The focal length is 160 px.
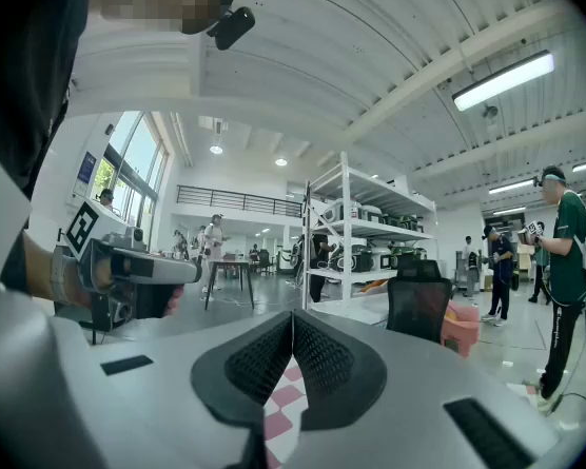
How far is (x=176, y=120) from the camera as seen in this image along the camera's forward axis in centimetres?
372.2

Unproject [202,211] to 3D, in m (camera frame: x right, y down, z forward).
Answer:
(-3.900, -0.996, 6.320)

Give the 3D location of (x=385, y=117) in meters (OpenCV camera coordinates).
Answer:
(1.058, -1.340, 1.421)

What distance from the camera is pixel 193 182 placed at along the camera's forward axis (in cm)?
628.0

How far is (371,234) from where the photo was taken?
1747mm

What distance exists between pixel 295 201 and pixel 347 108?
5649 millimetres

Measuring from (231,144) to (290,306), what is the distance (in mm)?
6198

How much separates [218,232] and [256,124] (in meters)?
2.525

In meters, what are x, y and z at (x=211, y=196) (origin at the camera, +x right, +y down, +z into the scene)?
(-3.586, -1.659, 6.439)

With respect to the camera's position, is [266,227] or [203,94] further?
[266,227]

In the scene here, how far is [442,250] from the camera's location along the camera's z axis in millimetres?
3956

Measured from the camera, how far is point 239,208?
672.3 cm

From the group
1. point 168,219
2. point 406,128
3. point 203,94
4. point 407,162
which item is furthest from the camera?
point 168,219

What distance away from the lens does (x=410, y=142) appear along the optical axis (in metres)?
1.977

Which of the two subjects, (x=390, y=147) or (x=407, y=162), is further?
(x=407, y=162)

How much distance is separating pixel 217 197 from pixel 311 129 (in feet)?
19.555

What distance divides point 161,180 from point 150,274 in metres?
7.175

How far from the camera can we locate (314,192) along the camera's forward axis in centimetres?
171.4

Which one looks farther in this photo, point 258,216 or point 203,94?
point 258,216

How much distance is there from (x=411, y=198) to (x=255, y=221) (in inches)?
238.10

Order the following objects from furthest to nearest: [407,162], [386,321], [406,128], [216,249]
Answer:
1. [216,249]
2. [407,162]
3. [406,128]
4. [386,321]

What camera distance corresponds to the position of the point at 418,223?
188.9 centimetres

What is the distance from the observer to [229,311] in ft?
7.103
